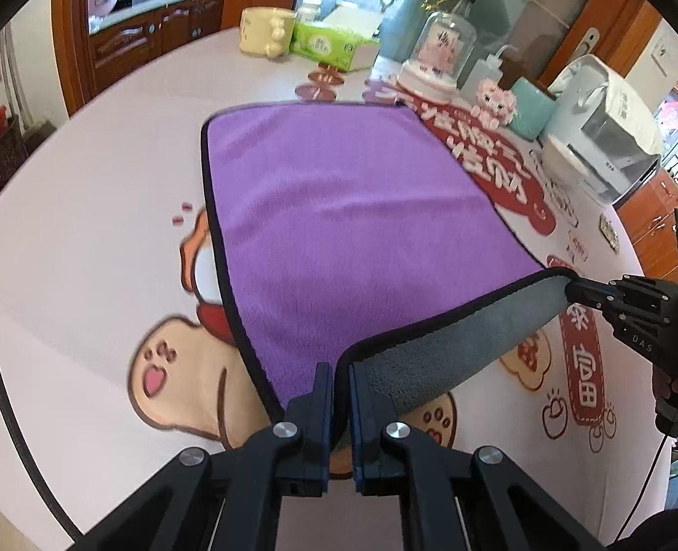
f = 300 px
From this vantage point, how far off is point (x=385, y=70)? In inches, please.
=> It's 19.2 inches away.
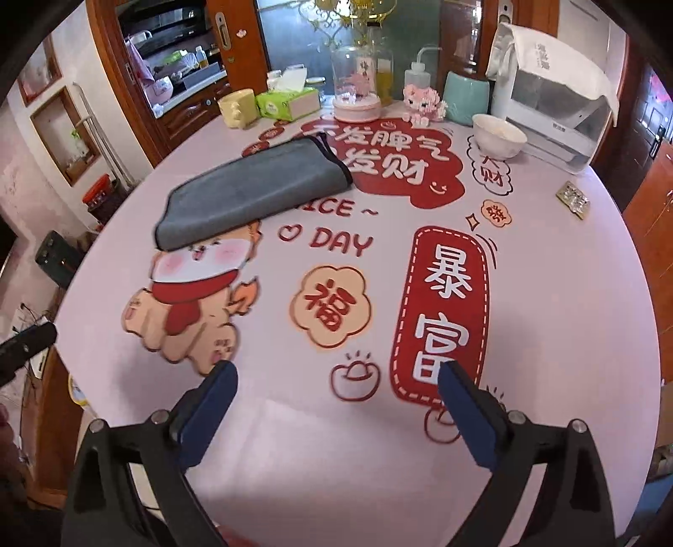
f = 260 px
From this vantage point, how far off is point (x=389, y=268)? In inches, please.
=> It's 11.0 inches away.
